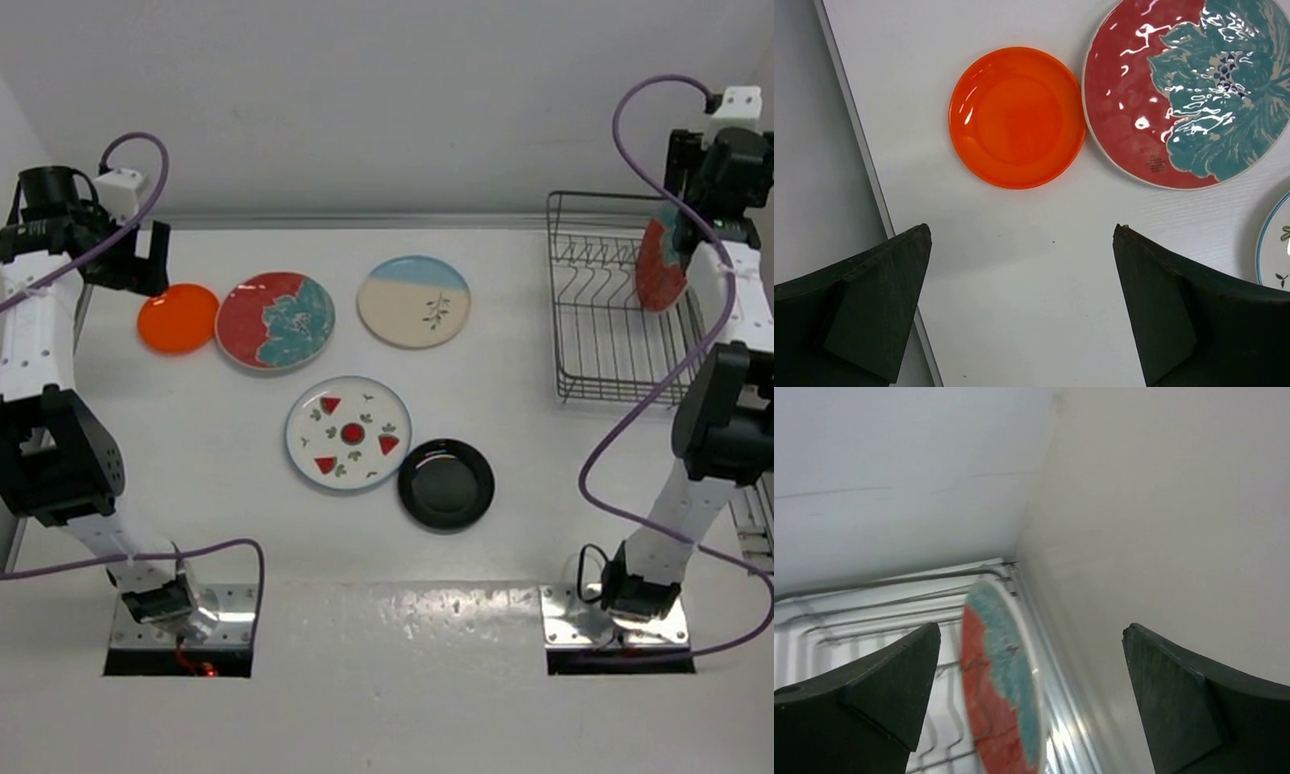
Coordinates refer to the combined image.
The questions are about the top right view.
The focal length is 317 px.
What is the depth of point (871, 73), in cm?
36.6
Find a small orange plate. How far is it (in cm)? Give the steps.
Position in the image: (1017, 117)
Edge pixels: (1004, 48), (1026, 188)
Size in the image = √((1026 - 1004)² + (188 - 48)²) = 142 px
True size ≈ 15.1 cm
Distance from the camera = focal length × true size / size in the image = 317 × 15.1 / 142 = 33.7 cm
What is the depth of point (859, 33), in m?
0.361
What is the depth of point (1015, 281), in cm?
38.4
